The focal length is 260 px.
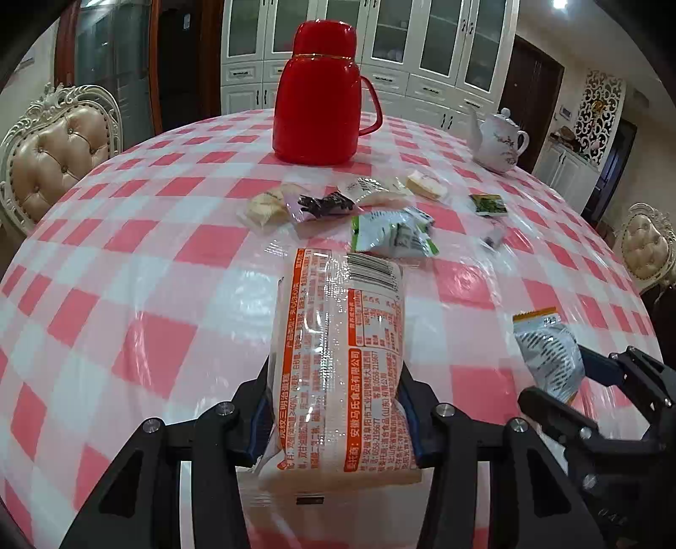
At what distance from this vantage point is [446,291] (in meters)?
0.200

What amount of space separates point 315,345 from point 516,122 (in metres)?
3.699

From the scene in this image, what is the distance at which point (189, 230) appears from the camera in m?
0.222

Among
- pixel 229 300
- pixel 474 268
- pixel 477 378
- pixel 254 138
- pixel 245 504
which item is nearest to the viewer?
pixel 245 504

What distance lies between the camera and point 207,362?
5.53 inches

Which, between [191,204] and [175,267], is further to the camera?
[191,204]

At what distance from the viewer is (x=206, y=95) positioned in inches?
59.25

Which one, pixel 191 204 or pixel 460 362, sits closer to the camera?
pixel 460 362

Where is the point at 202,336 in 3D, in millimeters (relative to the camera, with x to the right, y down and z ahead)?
(-84, 30, 152)

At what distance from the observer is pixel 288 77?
26.5 cm

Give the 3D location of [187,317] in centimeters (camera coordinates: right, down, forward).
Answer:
(-10.1, 1.9, 15.9)

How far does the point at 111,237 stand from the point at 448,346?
13.58 inches

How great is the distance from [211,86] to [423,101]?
1751mm

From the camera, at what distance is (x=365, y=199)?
0.273 metres

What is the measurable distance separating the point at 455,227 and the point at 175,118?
6.801 feet

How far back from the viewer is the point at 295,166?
0.341 meters

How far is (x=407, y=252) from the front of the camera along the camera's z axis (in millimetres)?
211

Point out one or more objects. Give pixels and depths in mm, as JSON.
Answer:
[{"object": "cake pack", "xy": [338, 359], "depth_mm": 82}]
